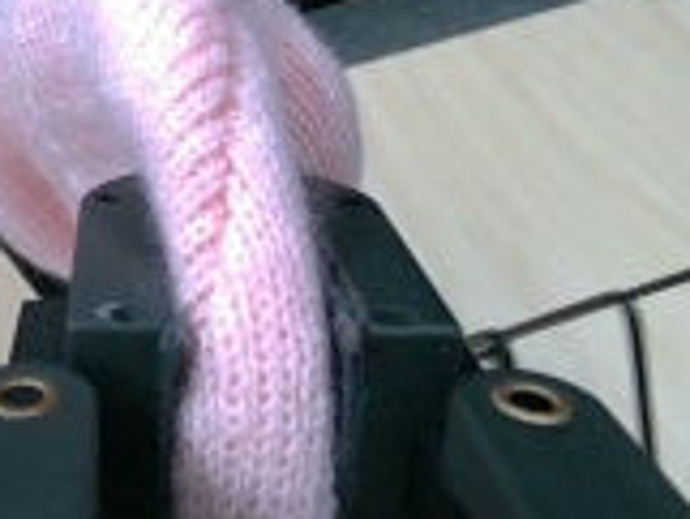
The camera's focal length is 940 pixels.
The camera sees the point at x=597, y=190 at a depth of 50cm.
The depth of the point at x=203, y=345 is 8cm.
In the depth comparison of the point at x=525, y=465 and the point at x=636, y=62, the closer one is the point at x=525, y=465.
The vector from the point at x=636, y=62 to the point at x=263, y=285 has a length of 52cm.
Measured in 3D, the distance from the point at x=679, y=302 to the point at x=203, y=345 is 41cm.
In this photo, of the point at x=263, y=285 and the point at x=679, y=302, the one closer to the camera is the point at x=263, y=285.
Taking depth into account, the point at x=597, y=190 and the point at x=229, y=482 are 45cm apart.
